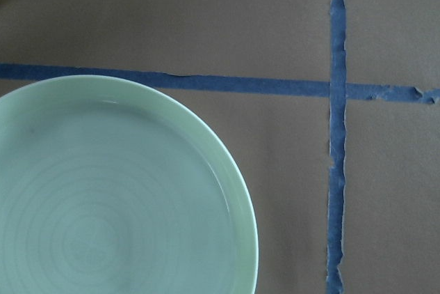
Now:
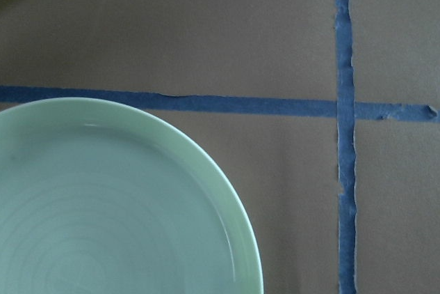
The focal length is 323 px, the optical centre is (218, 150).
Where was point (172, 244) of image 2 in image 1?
[177, 209]
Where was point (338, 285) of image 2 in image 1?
[327, 248]
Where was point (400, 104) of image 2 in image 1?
[389, 86]
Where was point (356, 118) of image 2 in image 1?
[348, 98]
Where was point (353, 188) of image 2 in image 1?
[343, 162]
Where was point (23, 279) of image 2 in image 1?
[42, 239]
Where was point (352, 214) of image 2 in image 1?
[341, 185]
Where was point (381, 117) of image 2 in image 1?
[371, 97]
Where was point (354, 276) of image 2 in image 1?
[341, 241]
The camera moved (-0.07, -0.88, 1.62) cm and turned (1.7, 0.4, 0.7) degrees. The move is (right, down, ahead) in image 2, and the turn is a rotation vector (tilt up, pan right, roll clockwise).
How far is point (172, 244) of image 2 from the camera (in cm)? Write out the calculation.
In image 1: (177, 209)
Lens distortion: small
Without the rotation = (177, 209) rotated by (-1.7, -0.4, -0.7) degrees = (175, 220)
Shift in y = 220 − 244 = -24 px
Pixels from centre = 220 − 150 = 70 px
Depth = (focal length × move down − pixels from centre × move ahead) ÷ shift = (323 × (-0.88) − 70 × 1.62) ÷ (-24) = (-284.24 − 113.4) ÷ (-24) = -397.64 ÷ (-24) = 16.6 cm
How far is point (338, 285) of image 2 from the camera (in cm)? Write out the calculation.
In image 1: (327, 248)
Lens distortion: small
Without the rotation = (327, 248) rotated by (-1.7, -0.4, -0.7) degrees = (327, 257)
Shift in y = 257 − 285 = -28 px
Pixels from centre = 257 − 150 = 107 px
Depth = (focal length × move down − pixels from centre × move ahead) ÷ shift = (323 × (-0.88) − 107 × 1.62) ÷ (-28) = (-284.24 − 173.34) ÷ (-28) = -457.58 ÷ (-28) = 16.3 cm
